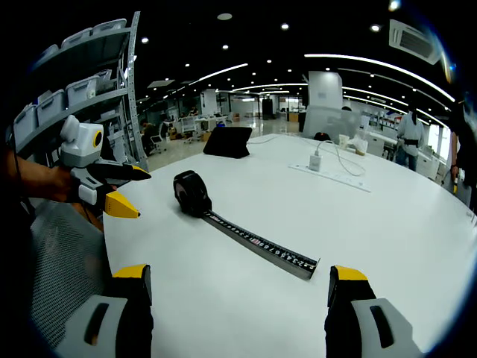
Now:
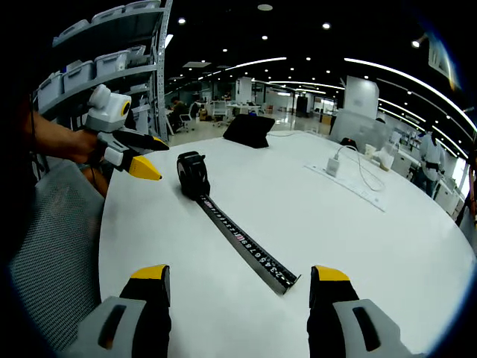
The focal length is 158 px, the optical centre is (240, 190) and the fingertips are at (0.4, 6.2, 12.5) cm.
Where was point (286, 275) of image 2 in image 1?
[307, 262]
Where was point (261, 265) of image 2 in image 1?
[284, 260]
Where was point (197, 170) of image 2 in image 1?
[198, 188]
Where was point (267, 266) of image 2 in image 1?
[289, 259]
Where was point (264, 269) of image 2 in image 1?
[288, 263]
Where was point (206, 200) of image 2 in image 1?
[211, 215]
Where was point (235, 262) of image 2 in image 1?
[255, 263]
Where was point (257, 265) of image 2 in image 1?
[280, 261]
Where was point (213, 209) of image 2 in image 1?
[221, 222]
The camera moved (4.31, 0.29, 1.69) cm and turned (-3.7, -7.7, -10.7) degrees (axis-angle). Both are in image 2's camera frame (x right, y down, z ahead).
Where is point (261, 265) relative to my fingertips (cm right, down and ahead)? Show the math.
In image 1: (284, 260)
Lens distortion: small
Without the rotation = (284, 260) rotated by (3.7, 7.7, 10.7) degrees = (293, 260)
Shift in x = 293 − 261 = 32 px
Pixels from centre = 293 − 240 = 53 px
Depth = (focal length × move right − pixels from centre × move ahead) ÷ shift = (158 × 4.31 − 53 × 1.69) ÷ 32 = (680.98 − 89.57) ÷ 32 = 591.41 ÷ 32 = 18.5 cm
Right of the camera ≈ 2.8 cm
Down from the camera ≈ 9.6 cm
Offset = (right, down, depth) − fingertips = (2.8, 9.6, 18.5) − (0.4, 6.2, 12.5) = (2.4, 3.4, 6.0) cm
Is that point where the fingertips would close? no
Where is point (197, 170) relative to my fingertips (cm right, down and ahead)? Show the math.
In image 1: (198, 188)
Lens distortion: small
Without the rotation = (198, 188) rotated by (3.7, 7.7, 10.7) degrees = (222, 172)
Shift in x = 222 − 197 = 25 px
Pixels from centre = 222 − 240 = -18 px
Depth = (focal length × move right − pixels from centre × move ahead) ÷ shift = (158 × 4.31 − (-18) × 1.69) ÷ 25 = (680.98 − (-30.42)) ÷ 25 = 711.4 ÷ 25 = 28.5 cm
Right of the camera ≈ -7.9 cm
Down from the camera ≈ -3.6 cm
Offset = (right, down, depth) − fingertips = (-7.9, -3.6, 28.5) − (0.4, 6.2, 12.5) = (-8.3, -9.8, 16.0) cm
Is that point where the fingertips would close? no
